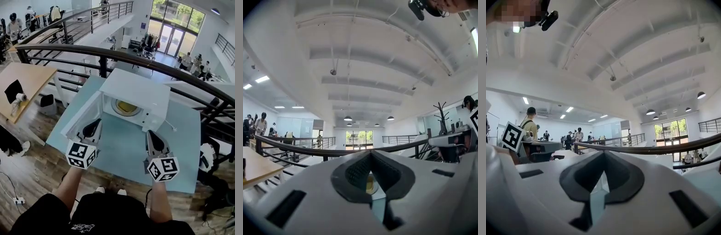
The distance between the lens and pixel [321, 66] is two hundred thirty-four centimetres.
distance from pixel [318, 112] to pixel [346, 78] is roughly two hundred thirty-two centimetres
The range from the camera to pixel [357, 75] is three hundred three centimetres.
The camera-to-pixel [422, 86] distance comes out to two hundred ninety-two centimetres.
